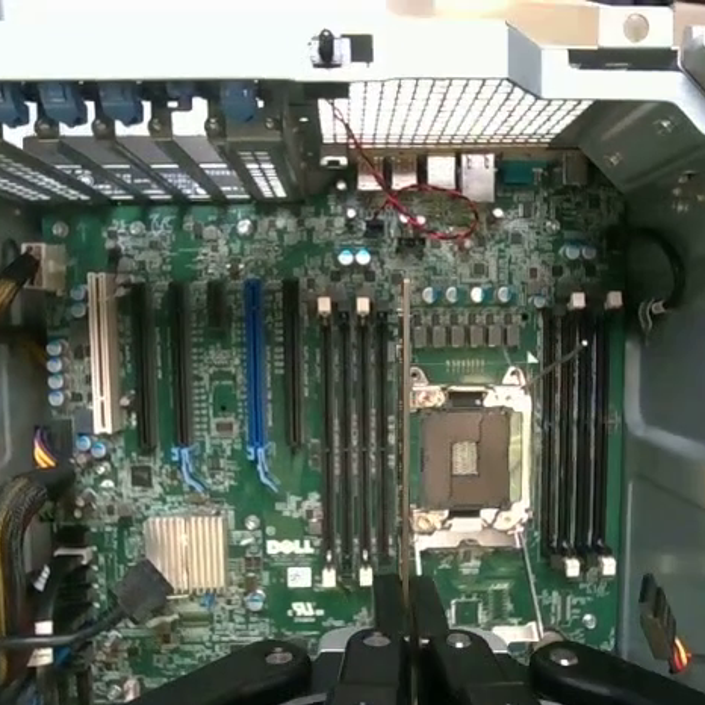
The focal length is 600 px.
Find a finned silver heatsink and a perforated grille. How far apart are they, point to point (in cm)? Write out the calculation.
Finned silver heatsink: pixel (185, 548), depth ≈ 33.4 cm
Perforated grille: pixel (460, 109), depth ≈ 24.5 cm
Gap in the image plane ≈ 25.0 cm
Depth gap = 33.4 - 24.5 = 8.9 cm
Straight-line distance = √(gap in the image plane² + depth gap²) = √(25.0² + 8.9²) = 26.5 cm
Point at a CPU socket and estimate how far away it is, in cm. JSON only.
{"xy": [466, 459], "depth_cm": 33.9}
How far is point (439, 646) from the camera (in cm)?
10.9
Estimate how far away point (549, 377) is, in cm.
33.7
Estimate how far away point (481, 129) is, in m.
0.270
